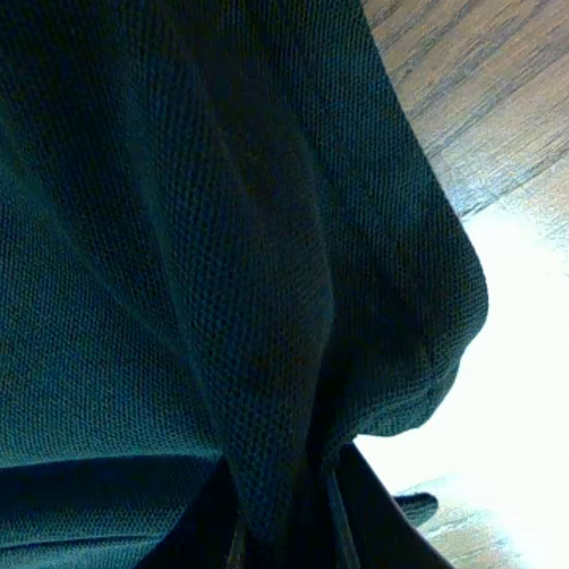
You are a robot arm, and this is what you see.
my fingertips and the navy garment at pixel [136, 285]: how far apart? Approx. 45 mm
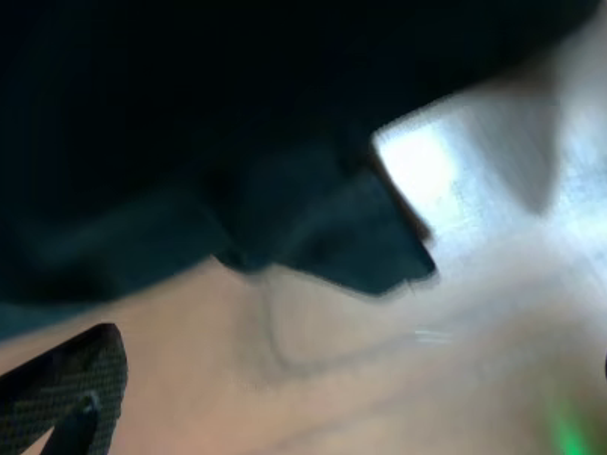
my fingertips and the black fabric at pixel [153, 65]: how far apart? Approx. 67 mm
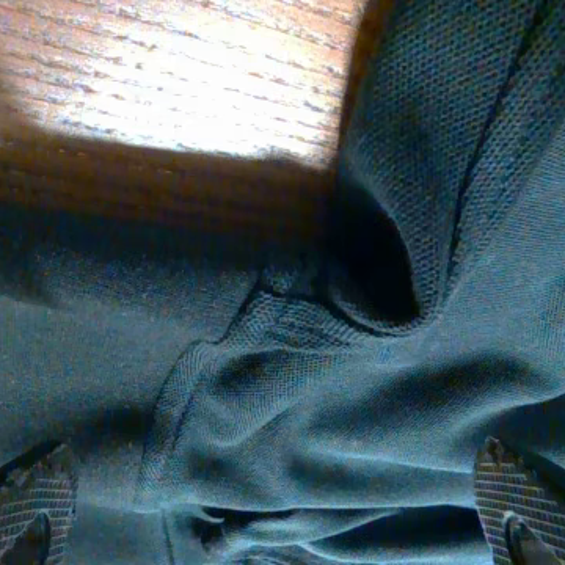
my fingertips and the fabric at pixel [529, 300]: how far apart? Approx. 76 mm
